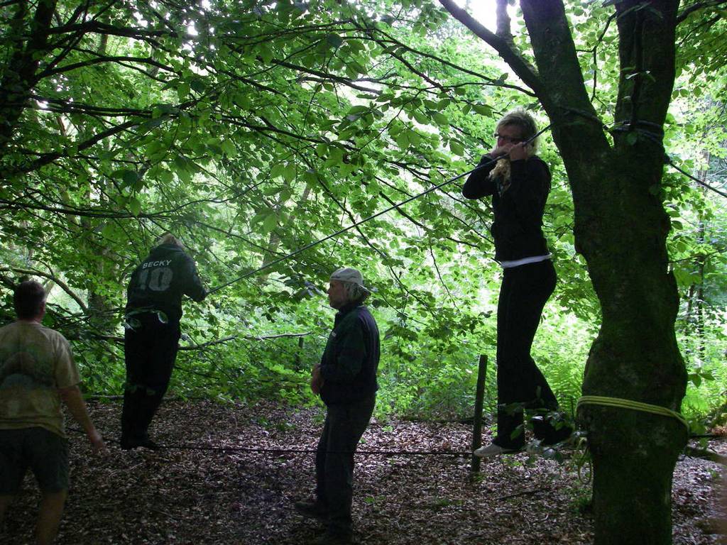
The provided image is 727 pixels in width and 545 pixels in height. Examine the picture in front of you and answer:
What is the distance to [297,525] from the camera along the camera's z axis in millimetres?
4637

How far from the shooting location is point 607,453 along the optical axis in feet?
6.63

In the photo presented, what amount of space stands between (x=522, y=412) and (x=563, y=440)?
27 cm

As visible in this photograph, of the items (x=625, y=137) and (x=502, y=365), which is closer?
(x=625, y=137)

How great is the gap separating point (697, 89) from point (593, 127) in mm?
5078

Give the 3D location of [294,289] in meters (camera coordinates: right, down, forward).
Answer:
(-0.56, 0.13, 4.57)

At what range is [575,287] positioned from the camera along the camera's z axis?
16.0ft

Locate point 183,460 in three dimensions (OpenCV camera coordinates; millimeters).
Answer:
(-1994, 2089, 6316)

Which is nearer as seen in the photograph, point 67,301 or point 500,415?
point 500,415

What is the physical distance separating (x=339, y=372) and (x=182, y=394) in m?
2.38

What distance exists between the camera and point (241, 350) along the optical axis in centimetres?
646

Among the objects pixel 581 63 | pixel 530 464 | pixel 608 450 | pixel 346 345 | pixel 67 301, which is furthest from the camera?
pixel 67 301

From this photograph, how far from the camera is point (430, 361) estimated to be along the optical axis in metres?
8.08

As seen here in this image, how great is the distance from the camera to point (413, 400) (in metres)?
10.2

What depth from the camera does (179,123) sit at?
3.36 meters

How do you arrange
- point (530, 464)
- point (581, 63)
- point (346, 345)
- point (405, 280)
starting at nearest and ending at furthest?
1. point (530, 464)
2. point (346, 345)
3. point (581, 63)
4. point (405, 280)

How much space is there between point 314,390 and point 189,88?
2182mm

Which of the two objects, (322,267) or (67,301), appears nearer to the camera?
(322,267)

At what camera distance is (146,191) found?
838 cm

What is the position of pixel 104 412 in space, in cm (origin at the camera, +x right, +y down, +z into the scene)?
(-382, 206, 839)

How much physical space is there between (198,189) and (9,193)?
2.29m

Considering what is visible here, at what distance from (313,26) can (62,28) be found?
11.0ft

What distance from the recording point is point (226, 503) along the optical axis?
5.15 metres
